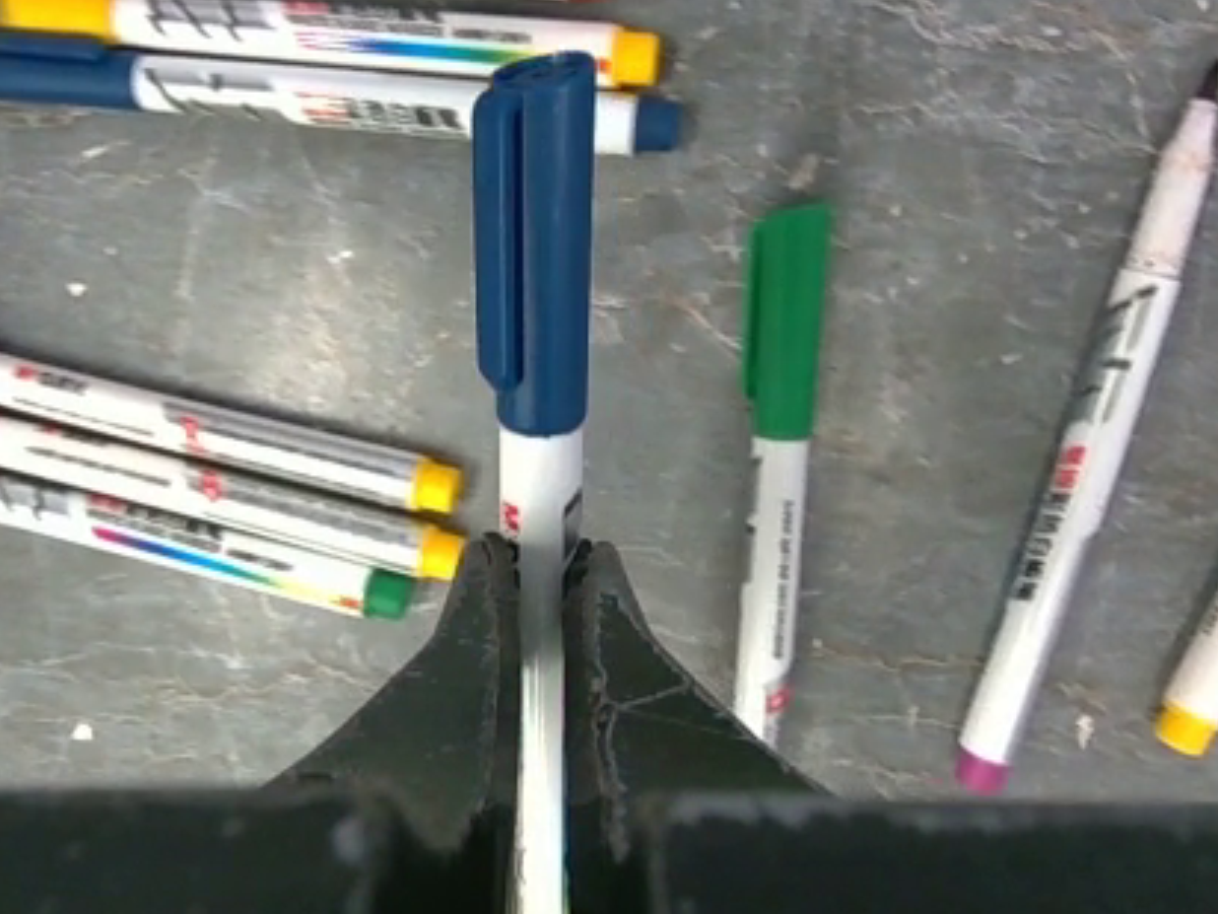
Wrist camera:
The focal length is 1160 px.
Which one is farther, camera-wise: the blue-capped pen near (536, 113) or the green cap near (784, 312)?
The green cap
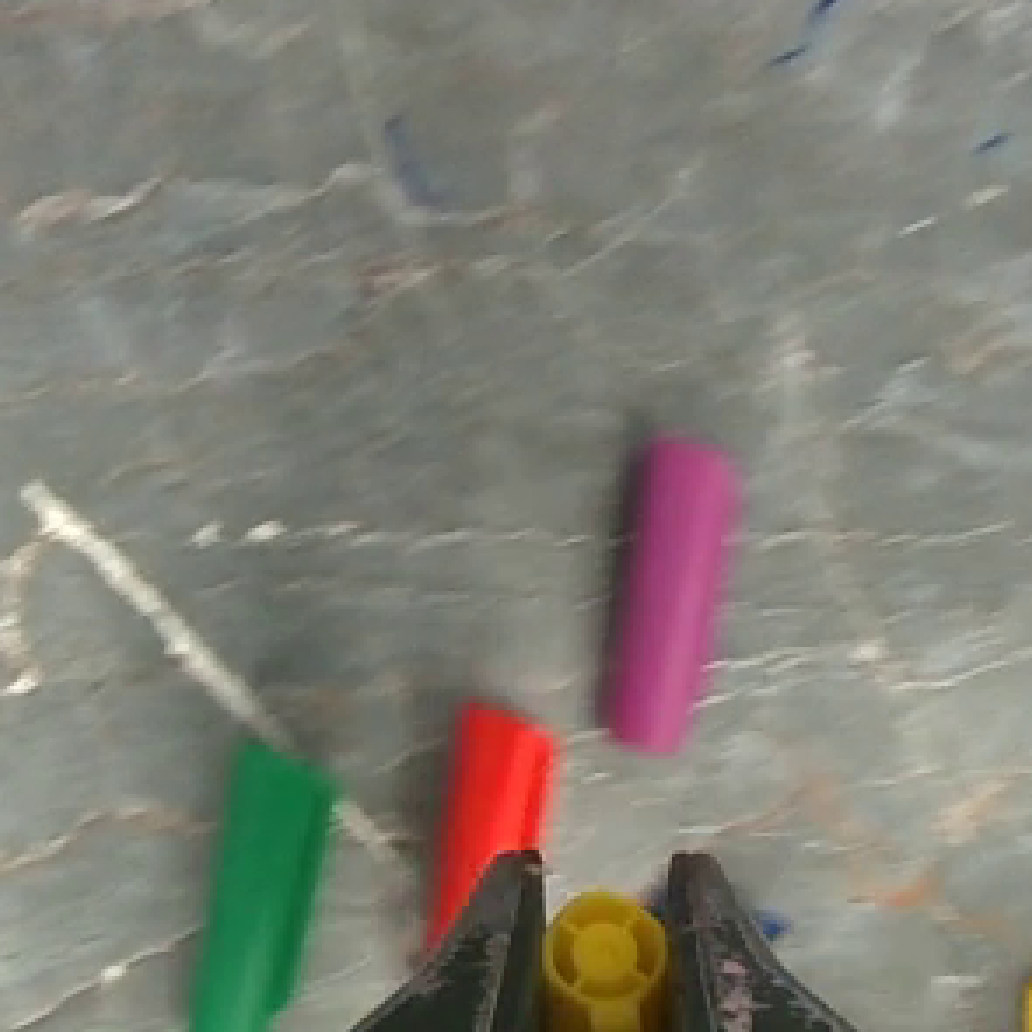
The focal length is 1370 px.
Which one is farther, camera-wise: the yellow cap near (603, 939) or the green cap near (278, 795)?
The green cap
